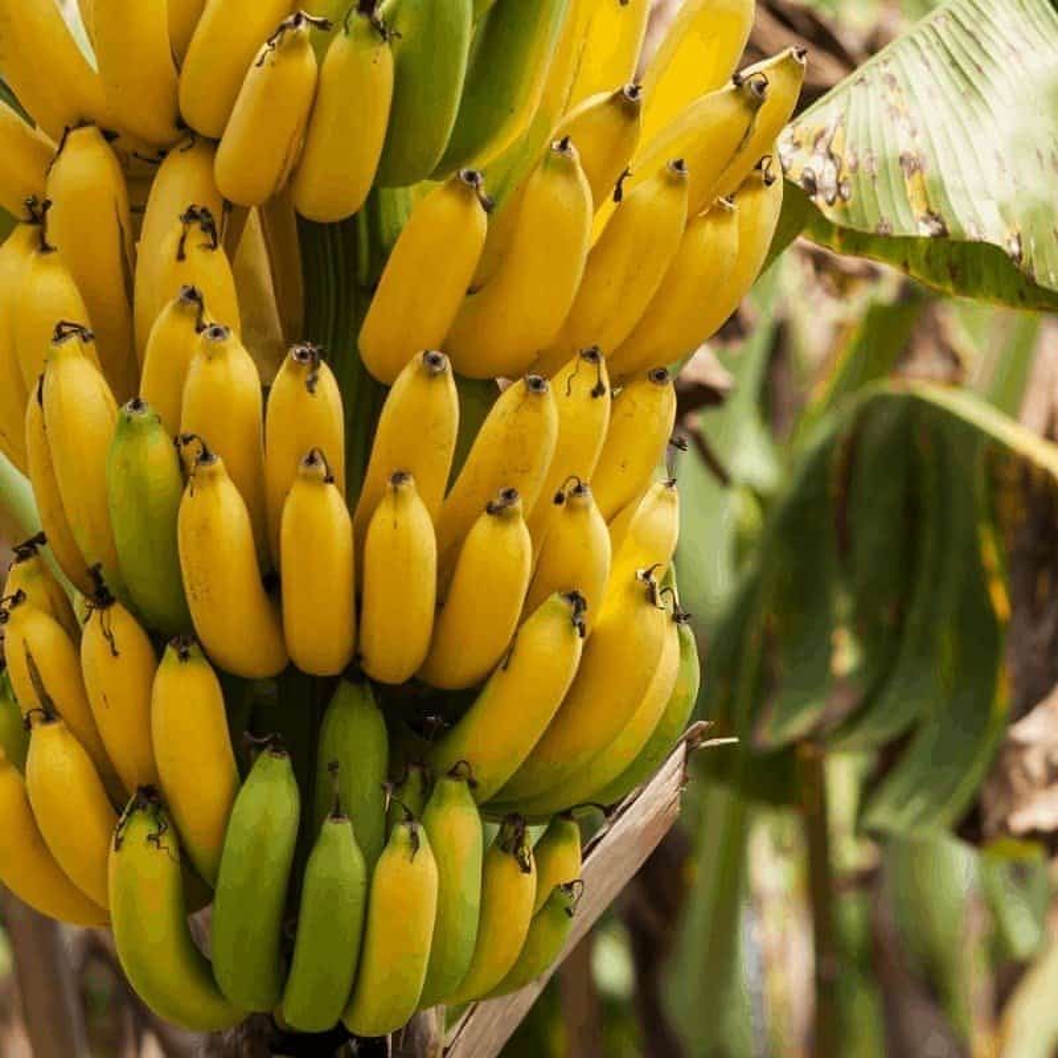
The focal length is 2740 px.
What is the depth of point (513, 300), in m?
1.298
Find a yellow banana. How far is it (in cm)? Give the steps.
Location: (95, 245)
Endpoints: (74, 128), (124, 398)
Apparent size = √((124 − 74)² + (398 − 128)²) = 275 px
Real size ≈ 13.0 cm
Depth = focal length × real size / apparent size = 2740 × 13.0 / 275 = 129.5 cm
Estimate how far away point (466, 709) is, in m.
1.338
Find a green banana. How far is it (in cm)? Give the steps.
Location: (255, 885)
Endpoints: (242, 1004), (274, 745)
Apparent size = √((274 − 242)² + (1004 − 745)²) = 261 px
Real size ≈ 12.0 cm
Depth = focal length × real size / apparent size = 2740 × 12.0 / 261 = 126.0 cm
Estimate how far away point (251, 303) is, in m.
1.348
